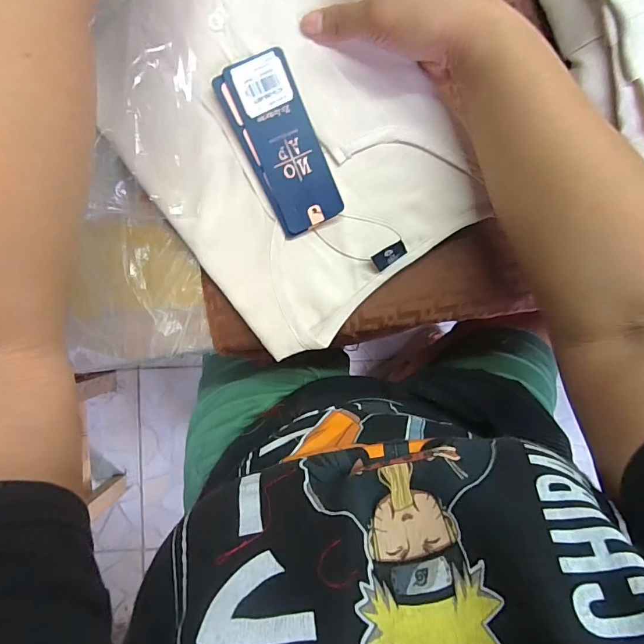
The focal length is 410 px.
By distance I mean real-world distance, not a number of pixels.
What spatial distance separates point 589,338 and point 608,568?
0.427 ft

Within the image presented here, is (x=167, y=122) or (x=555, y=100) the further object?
(x=167, y=122)

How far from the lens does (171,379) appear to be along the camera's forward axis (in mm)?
966

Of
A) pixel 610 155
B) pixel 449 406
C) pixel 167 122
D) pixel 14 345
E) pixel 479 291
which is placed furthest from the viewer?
pixel 449 406

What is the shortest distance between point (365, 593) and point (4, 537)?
143 millimetres

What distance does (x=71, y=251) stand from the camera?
197 mm

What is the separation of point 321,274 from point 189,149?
0.437 ft

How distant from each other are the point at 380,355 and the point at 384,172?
2.419 feet

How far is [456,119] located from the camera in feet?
0.94

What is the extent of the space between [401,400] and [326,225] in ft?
0.59

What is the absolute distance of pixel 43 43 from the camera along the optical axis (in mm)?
159

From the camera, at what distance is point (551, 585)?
0.16 m

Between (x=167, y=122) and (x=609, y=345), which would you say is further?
(x=167, y=122)

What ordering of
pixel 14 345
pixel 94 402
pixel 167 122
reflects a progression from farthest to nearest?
pixel 94 402, pixel 167 122, pixel 14 345

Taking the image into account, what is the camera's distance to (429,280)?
333mm

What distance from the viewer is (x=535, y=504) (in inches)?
7.41

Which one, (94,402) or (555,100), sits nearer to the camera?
(555,100)

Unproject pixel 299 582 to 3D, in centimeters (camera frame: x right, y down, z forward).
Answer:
(-1.0, 11.0, 17.7)

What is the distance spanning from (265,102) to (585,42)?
0.810 feet

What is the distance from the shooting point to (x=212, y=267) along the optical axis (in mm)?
314

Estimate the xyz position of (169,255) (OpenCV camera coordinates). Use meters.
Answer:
(-0.121, -0.053, 0.327)

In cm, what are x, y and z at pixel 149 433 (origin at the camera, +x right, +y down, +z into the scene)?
(-40.8, 26.4, 98.5)

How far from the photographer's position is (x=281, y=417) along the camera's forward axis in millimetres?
394
